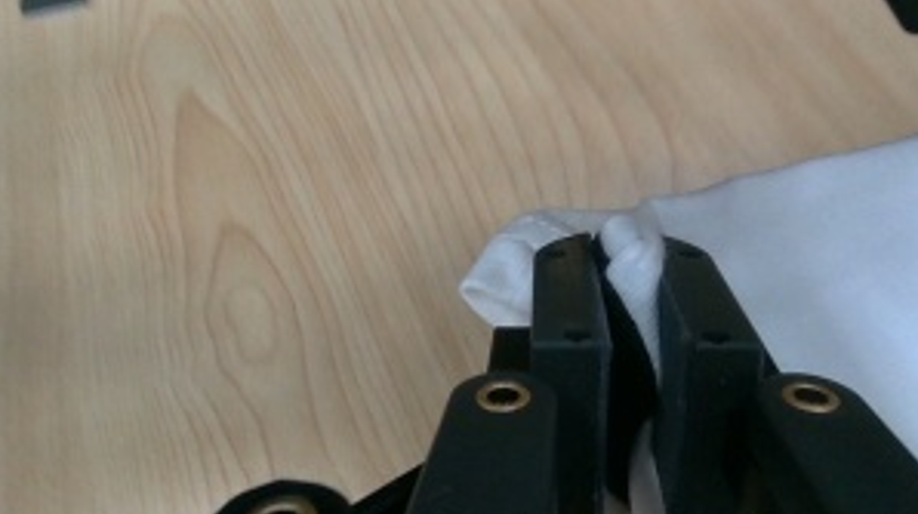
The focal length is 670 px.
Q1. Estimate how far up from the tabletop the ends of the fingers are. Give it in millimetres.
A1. 58 mm.

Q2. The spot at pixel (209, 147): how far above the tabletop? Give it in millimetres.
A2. 0 mm.

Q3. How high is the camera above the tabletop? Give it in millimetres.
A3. 158 mm.

